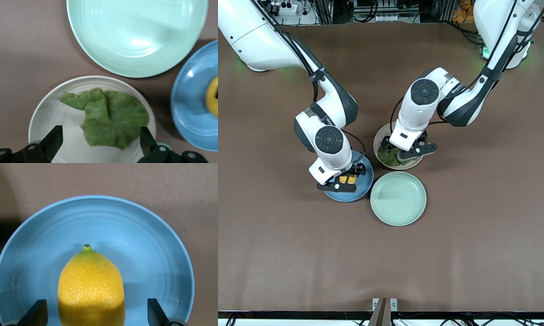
<question>So which is further, the yellow lemon located at x=91, y=300 or the point at x=152, y=234?</question>
<answer>the point at x=152, y=234</answer>
<question>what is distance of the blue plate located at x=152, y=247 to the camera
Don't use digits.</question>
<answer>seventeen centimetres</answer>
<question>Identify whichever of the point at x=162, y=293 and the point at x=88, y=203 lies farther from the camera.</question>
<answer>the point at x=162, y=293</answer>
